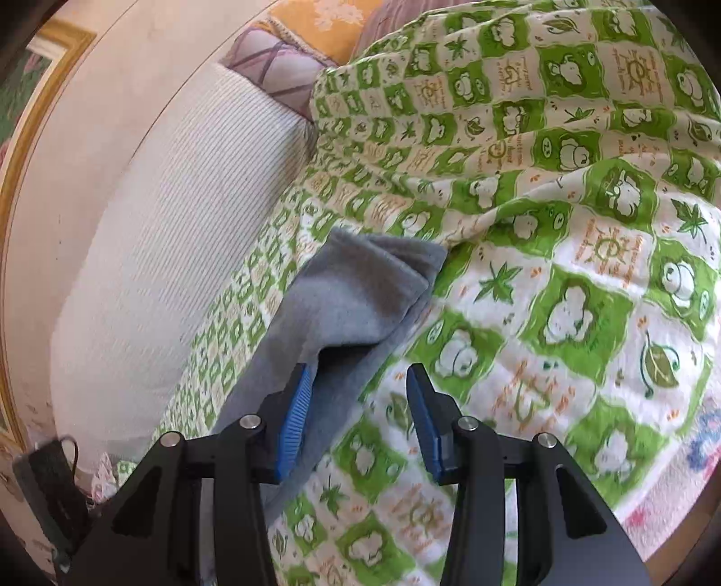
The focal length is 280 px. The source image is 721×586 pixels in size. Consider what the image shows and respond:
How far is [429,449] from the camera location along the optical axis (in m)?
0.073

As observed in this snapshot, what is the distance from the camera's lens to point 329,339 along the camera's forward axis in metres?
0.159

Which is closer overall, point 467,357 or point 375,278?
point 467,357

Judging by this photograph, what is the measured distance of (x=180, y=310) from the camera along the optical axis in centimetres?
53.9

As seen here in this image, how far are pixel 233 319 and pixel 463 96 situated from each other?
1.275ft

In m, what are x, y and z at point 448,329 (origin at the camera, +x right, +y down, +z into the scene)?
(0.045, 0.015, 0.132)

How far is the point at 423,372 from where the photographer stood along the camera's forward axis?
0.342ft

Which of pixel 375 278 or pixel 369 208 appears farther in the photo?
pixel 369 208

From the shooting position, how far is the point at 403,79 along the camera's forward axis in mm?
216

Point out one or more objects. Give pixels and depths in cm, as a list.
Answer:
- grey pants (356,298): 17.6 cm
- striped white cushion (180,217): 47.4 cm
- green-and-white patterned bedspread (563,325): 9.0 cm

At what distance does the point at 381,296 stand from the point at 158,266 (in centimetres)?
55.2

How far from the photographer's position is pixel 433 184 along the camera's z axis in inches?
7.50

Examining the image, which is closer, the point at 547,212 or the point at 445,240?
the point at 547,212

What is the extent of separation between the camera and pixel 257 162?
1.591 feet

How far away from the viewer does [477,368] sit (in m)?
0.112

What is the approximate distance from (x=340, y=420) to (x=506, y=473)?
0.112 meters

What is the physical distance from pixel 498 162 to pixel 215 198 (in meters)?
0.520

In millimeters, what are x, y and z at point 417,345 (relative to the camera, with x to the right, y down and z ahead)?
(32, 25, 143)
